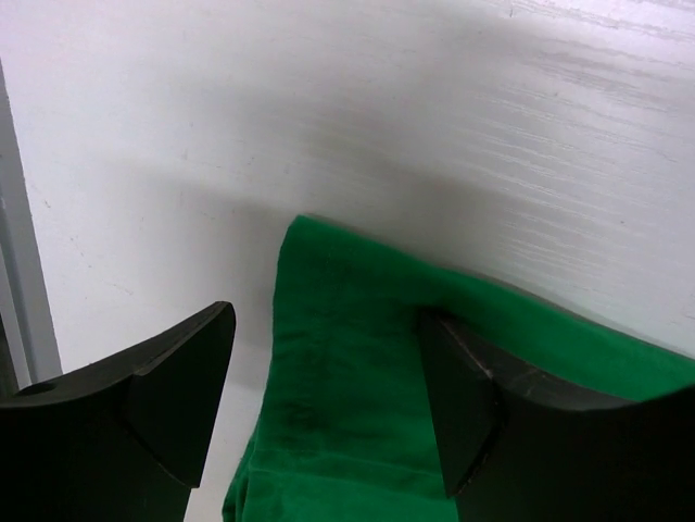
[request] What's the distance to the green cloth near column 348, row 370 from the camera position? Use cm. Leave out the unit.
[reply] 16.5
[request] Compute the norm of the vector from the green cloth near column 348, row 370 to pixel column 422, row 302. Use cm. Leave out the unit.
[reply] 4.2
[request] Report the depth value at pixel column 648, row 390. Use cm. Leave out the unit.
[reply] 13.9
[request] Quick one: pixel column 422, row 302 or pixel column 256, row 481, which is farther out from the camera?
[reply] pixel column 256, row 481
